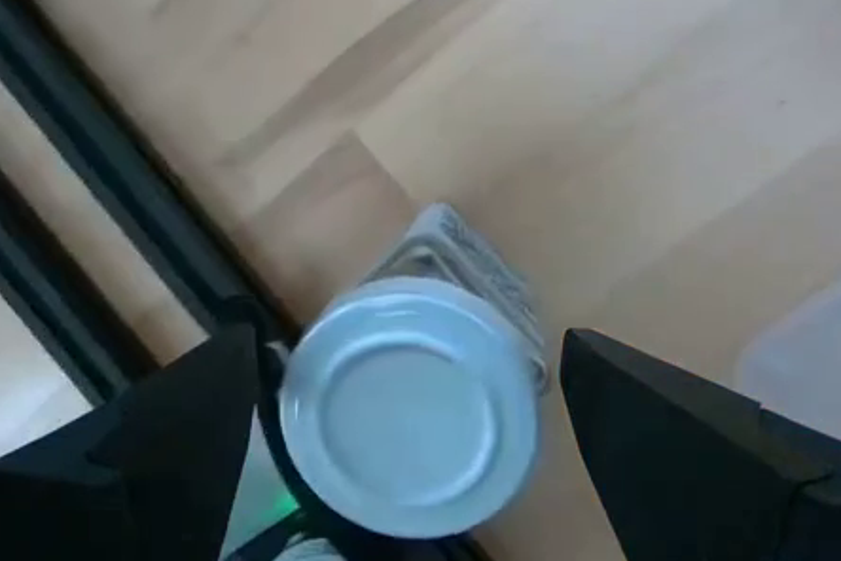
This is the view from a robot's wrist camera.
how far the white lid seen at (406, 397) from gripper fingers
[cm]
0.9 centimetres

